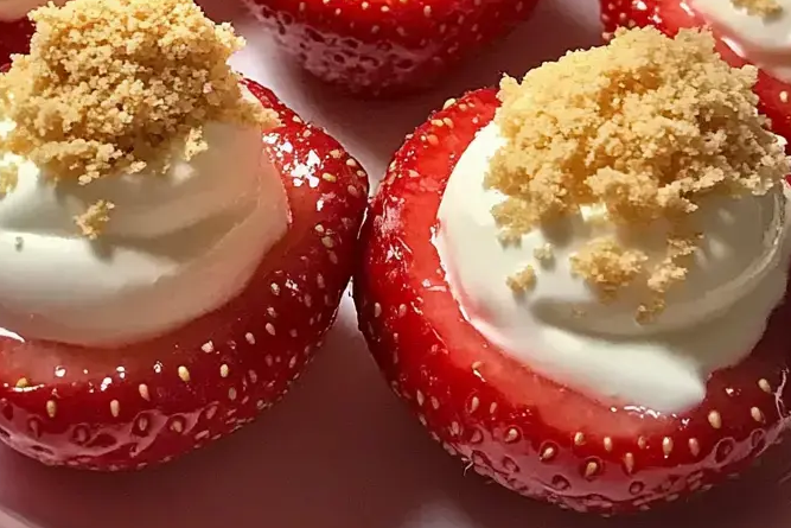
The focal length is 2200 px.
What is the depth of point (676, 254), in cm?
18.8
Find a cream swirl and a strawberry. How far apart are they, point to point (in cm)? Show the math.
Cream swirl: at (110, 268), depth ≈ 18.8 cm
Strawberry: at (550, 411), depth ≈ 18.9 cm
Difference across the image ≈ 4.0 cm
Depth difference = 18.9 − 18.8 = 0.1 cm
Distance = √(difference across the image² + depth difference²) = √(4.0² + 0.1²) = 4.0 cm
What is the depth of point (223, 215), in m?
0.193
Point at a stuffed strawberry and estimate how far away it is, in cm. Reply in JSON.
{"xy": [603, 278], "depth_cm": 18.7}
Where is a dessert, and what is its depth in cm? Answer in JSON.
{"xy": [119, 239], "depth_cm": 18.9}
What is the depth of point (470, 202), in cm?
19.7
